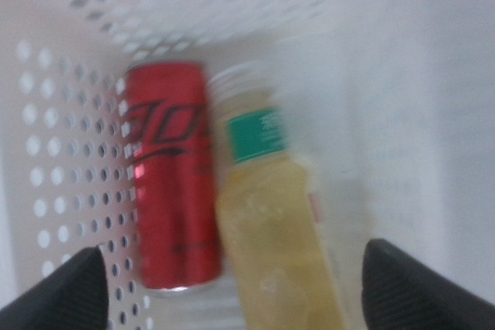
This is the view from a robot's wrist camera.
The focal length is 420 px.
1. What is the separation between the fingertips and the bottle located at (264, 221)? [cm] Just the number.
11.2
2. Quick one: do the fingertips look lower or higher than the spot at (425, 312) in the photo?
higher
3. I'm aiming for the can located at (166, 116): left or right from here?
left
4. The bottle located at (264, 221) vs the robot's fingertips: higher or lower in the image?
higher
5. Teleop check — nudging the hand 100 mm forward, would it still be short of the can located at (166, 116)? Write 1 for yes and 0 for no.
1
